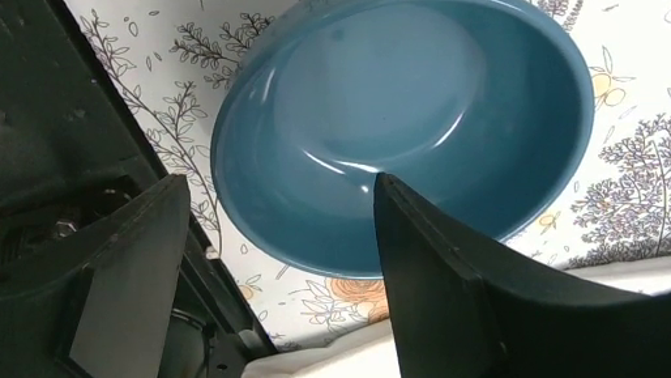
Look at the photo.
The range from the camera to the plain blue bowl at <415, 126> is 19.7 cm.
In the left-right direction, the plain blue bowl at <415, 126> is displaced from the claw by 5.1 cm to the right.
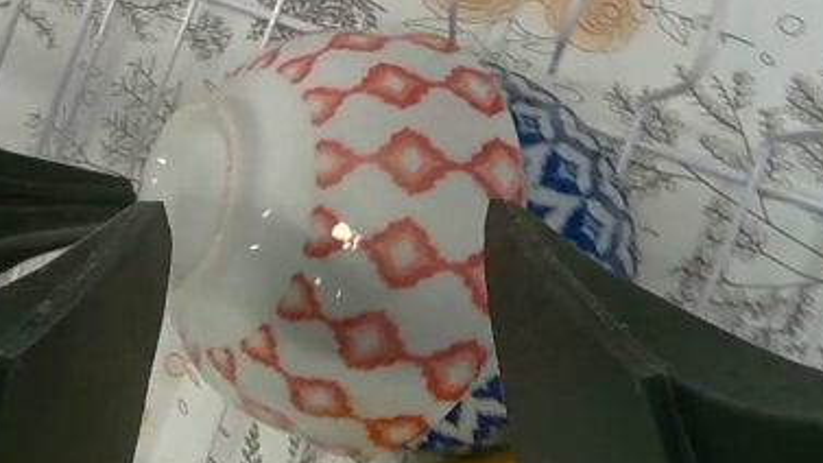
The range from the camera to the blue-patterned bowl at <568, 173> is 21.6 cm.
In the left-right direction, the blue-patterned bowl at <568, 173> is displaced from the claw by 6.1 cm to the right.
